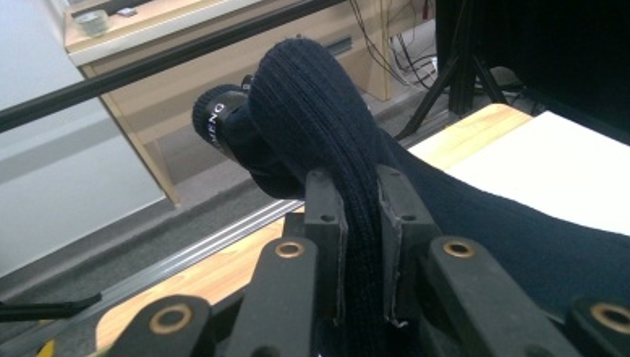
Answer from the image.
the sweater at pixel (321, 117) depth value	106 millimetres.
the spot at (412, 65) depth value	1798 millimetres.
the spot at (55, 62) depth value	1073 millimetres.
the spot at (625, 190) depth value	469 millimetres.
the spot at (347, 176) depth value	98 millimetres.
